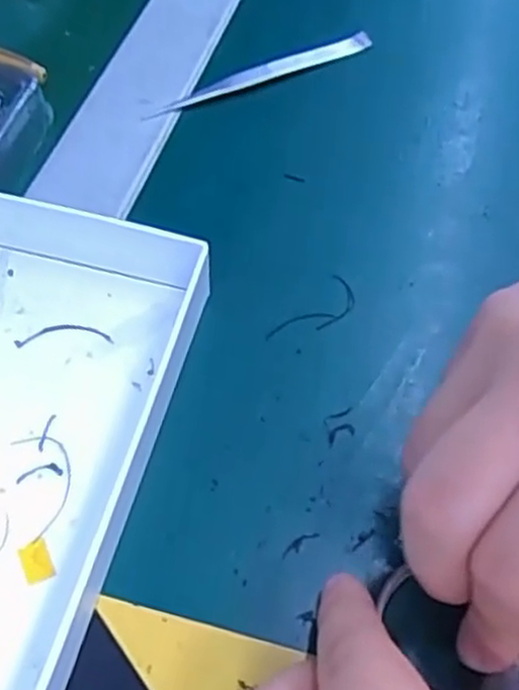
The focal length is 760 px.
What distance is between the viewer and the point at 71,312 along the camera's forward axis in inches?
10.08

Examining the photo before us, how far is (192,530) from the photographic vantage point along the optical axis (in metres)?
0.22

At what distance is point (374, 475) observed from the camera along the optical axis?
8.97 inches

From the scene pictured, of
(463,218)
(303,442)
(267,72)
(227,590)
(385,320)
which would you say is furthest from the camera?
(267,72)

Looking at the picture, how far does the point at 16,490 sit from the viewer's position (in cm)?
22.2

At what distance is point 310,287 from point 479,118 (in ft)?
0.38

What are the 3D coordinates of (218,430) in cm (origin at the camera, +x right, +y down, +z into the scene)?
(-1.3, 2.7, 23.6)

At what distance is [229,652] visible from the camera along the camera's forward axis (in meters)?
0.20

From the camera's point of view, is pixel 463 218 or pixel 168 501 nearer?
pixel 168 501

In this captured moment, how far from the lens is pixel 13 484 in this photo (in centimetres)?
22.3

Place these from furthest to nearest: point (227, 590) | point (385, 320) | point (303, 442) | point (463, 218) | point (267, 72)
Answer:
point (267, 72) > point (463, 218) > point (385, 320) > point (303, 442) > point (227, 590)

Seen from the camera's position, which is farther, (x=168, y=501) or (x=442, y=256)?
(x=442, y=256)

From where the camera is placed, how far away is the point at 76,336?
0.822 feet

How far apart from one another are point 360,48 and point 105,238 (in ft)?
0.54

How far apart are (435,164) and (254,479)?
152mm

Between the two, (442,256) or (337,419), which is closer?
(337,419)

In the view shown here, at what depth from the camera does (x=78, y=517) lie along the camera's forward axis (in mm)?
219

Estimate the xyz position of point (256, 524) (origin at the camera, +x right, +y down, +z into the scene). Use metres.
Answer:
(-0.001, 0.052, 0.220)

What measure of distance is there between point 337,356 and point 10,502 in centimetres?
11.0

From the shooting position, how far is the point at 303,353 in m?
0.25

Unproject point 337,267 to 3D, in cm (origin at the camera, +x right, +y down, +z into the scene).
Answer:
(2.8, -2.8, 27.2)

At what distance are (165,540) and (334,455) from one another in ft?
0.18

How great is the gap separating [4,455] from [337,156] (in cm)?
17.0
